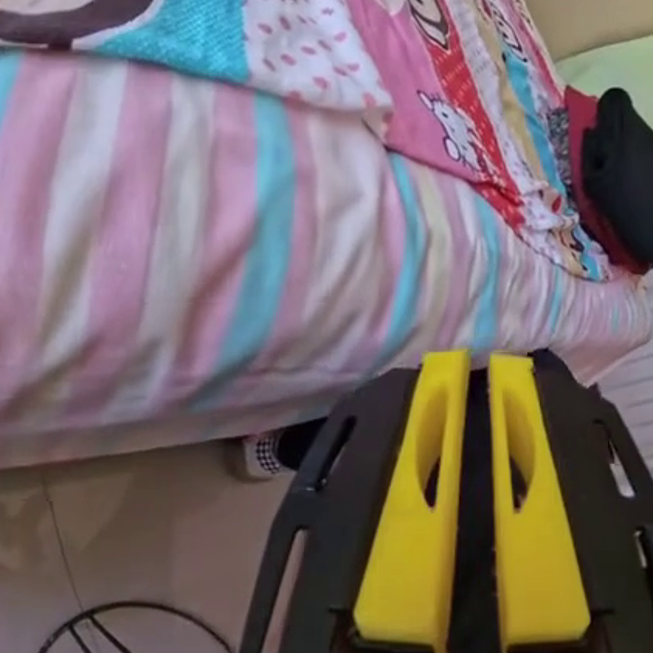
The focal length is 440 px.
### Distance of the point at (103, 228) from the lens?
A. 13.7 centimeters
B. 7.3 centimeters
A. 13.7 centimeters

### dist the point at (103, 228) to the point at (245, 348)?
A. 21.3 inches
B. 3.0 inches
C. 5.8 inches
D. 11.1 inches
B. 3.0 inches

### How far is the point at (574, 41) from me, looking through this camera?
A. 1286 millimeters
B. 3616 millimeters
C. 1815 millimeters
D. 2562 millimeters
C. 1815 millimeters

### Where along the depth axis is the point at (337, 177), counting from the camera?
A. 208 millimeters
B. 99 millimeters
A. 208 millimeters

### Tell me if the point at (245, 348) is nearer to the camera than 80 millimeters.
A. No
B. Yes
A. No

